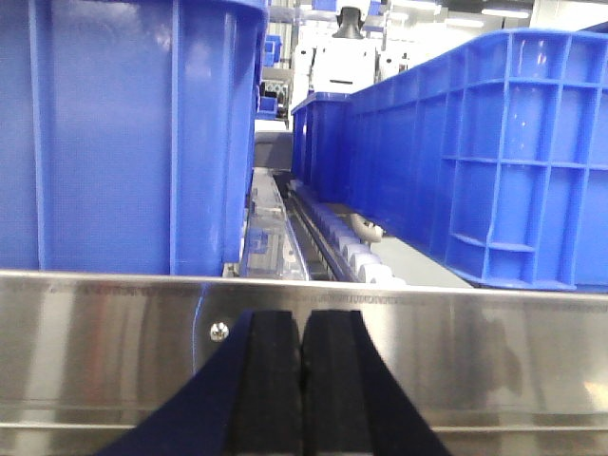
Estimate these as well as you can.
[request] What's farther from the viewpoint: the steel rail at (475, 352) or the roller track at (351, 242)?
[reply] the roller track
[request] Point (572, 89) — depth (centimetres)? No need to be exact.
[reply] 29 cm
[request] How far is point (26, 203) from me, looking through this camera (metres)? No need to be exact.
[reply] 0.23 m
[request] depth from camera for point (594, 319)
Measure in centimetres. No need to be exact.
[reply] 24 cm
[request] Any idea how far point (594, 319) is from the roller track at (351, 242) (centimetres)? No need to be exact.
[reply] 23 cm
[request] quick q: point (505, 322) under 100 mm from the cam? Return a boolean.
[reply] false
